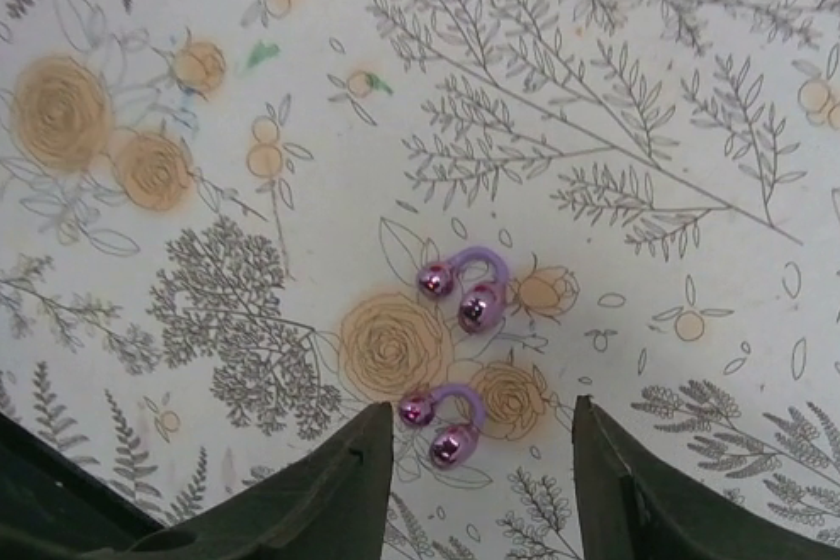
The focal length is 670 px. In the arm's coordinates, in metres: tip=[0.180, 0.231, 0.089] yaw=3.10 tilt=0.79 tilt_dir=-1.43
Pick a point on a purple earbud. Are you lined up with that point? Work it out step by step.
Purple earbud: pixel (452, 445)
Going straight down, the gripper lands at: (524, 370)
Gap right in the picture ≈ -0.021 m
Gap up in the picture ≈ -0.022 m
Picture right, in the arm's axes = (cos(yaw), sin(yaw)) = (cos(3.10), sin(3.10)) = (-0.999, 0.042)
Picture up, in the arm's axes = (-sin(yaw), cos(yaw)) = (-0.042, -0.999)
Move = gap right × picture right + gap up × picture up = -0.021 × (-0.999, 0.042) + (-0.022) × (-0.042, -0.999) = (0.022, 0.021) m
Goal = tip + move = (0.180, 0.231) + (0.022, 0.021) = (0.202, 0.252) m
Distance to move = √(0.022² + 0.021²) = 0.030 m
Lined up (within 0.02 m)? 0.030 ≥ 0.02, so no
